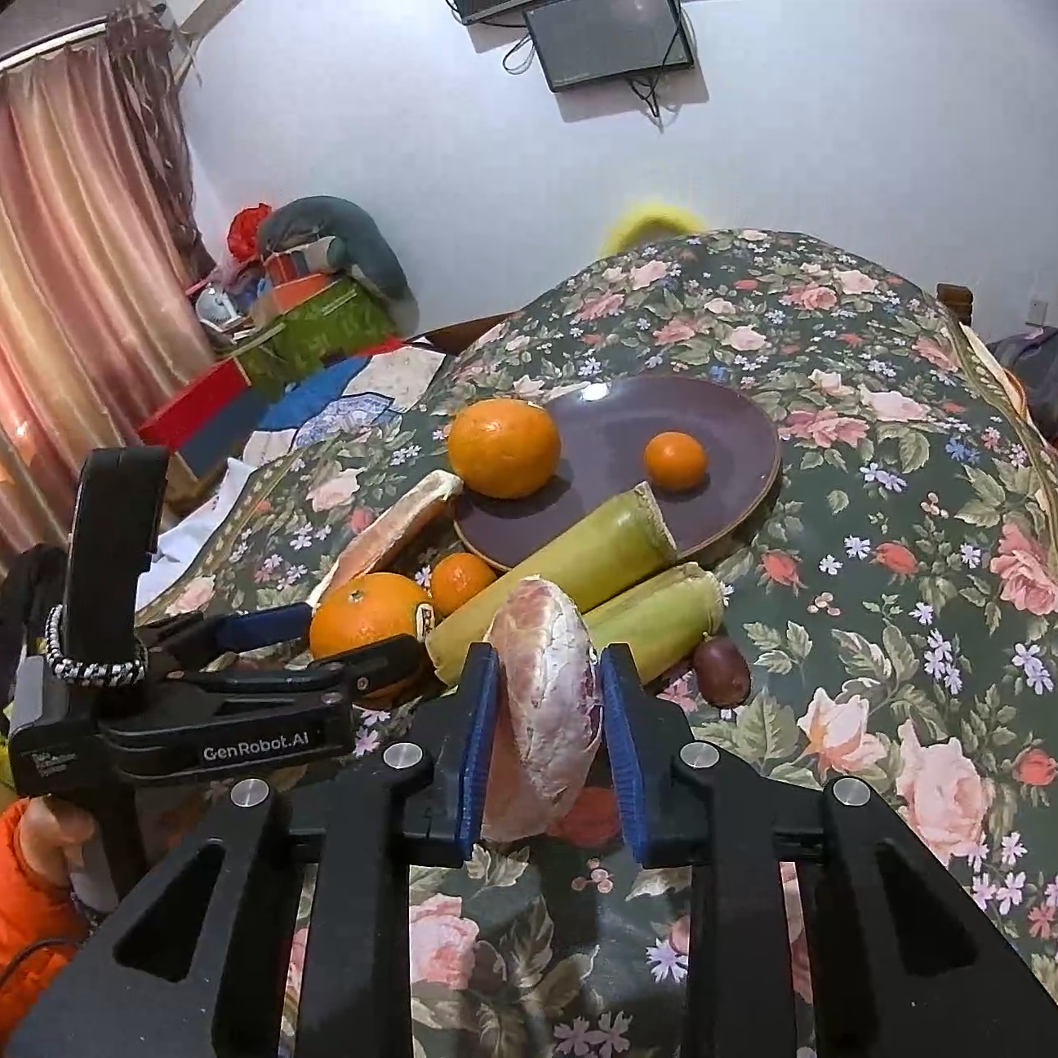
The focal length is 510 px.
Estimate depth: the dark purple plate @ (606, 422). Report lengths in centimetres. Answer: 34.2 cm
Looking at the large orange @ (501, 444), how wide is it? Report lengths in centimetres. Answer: 6.6 cm
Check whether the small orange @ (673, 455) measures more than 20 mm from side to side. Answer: yes
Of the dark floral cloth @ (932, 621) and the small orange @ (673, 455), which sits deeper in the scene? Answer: the small orange
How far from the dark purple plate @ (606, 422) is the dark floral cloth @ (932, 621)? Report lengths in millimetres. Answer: 244 mm
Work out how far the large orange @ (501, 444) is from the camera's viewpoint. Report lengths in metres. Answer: 0.274 m
